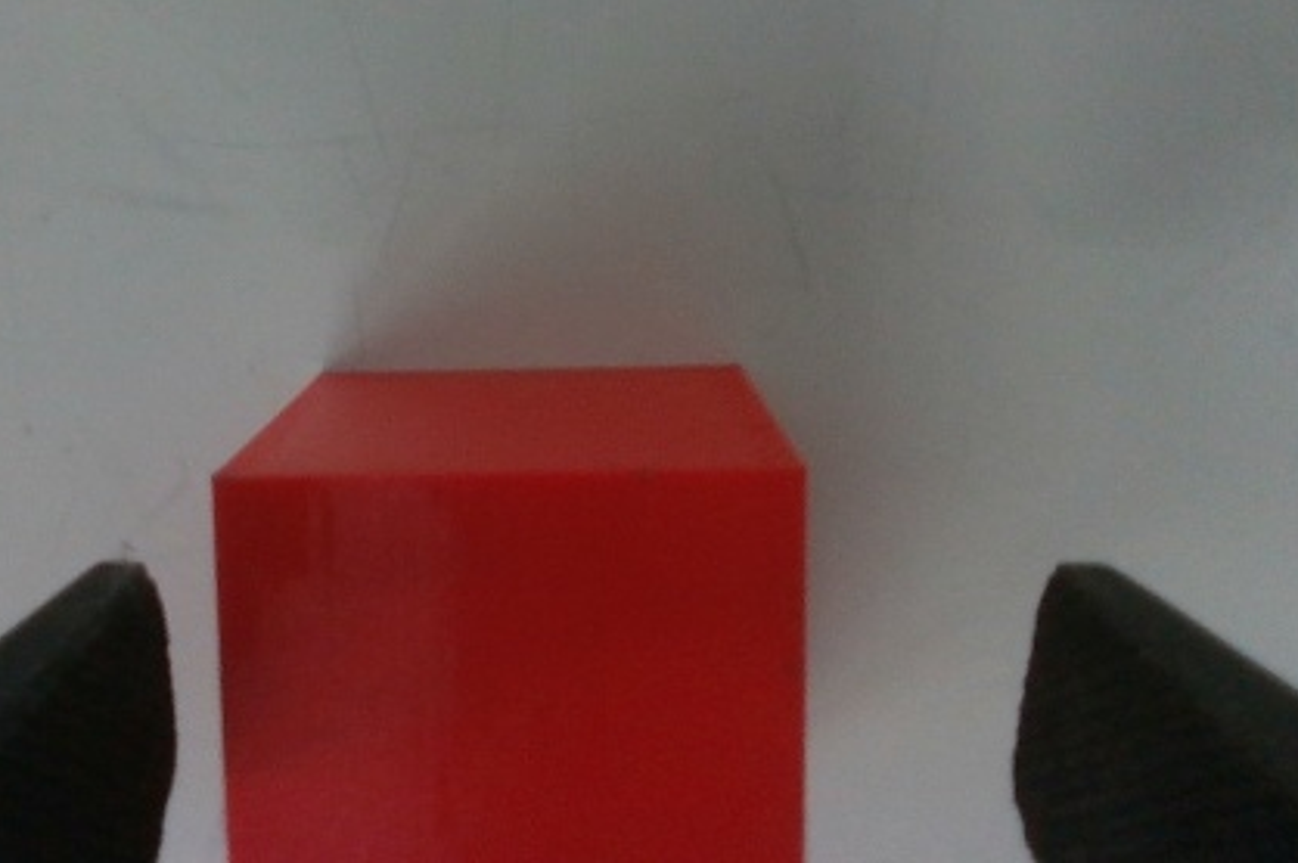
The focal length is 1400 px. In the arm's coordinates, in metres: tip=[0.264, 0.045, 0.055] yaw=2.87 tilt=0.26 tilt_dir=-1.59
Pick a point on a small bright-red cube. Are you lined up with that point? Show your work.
Small bright-red cube: pixel (510, 609)
Going straight down, the gripper lands at: (597, 675)
Offset right in the picture ~ -0.007 m
Offset up in the picture ~ 0.006 m
Picture right, in the arm's axes = (cos(yaw), sin(yaw)) = (cos(2.87), sin(2.87)) = (-0.963, 0.268)
Picture up, in the arm's axes = (-sin(yaw), cos(yaw)) = (-0.268, -0.963)
Move = offset right * picture right + offset up * picture up = -0.007 * (-0.963, 0.268) + 0.006 * (-0.268, -0.963) = (0.005, -0.008) m
Goal = tip + move = (0.264, 0.045) + (0.005, -0.008) = (0.269, 0.037) m
Length of the move = sqrt(0.005**2 + (-0.008)**2) = 0.009 m
Lined up (within 0.02 m)? 0.009 < 0.02, so yes
